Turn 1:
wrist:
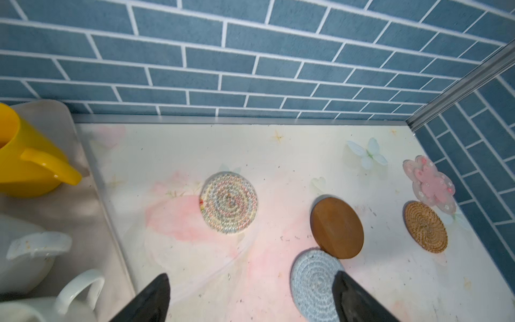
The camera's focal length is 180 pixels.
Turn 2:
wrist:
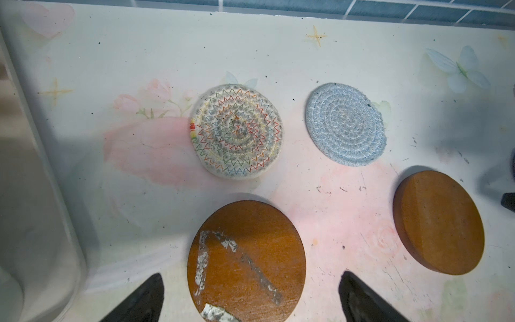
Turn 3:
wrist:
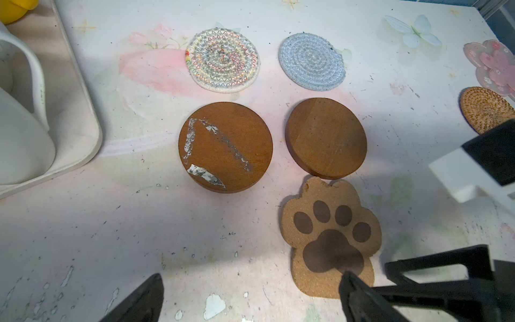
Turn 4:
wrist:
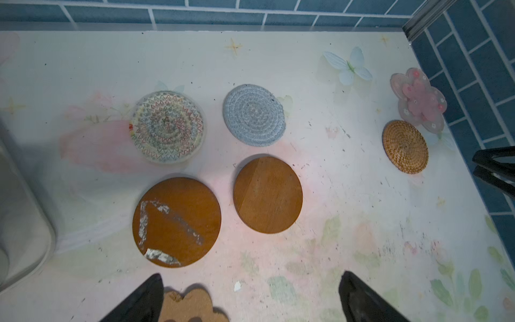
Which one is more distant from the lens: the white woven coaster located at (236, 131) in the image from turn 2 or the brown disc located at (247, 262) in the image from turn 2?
The white woven coaster.
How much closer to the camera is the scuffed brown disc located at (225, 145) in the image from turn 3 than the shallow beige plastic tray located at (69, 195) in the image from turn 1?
5.9 cm.
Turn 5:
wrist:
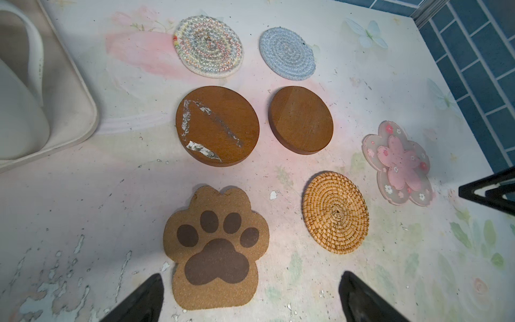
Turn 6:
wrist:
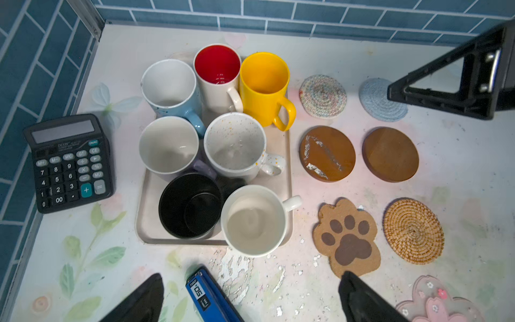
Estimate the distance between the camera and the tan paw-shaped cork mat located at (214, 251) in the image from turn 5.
~19.9 cm.
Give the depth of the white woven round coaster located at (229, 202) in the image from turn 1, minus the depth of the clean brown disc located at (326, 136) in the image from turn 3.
9.0 cm.
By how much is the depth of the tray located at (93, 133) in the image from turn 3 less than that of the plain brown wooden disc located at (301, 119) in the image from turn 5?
8.2 cm.
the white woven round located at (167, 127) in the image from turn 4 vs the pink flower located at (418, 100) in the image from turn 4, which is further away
The pink flower.
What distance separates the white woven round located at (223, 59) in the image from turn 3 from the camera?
~25.6 cm.
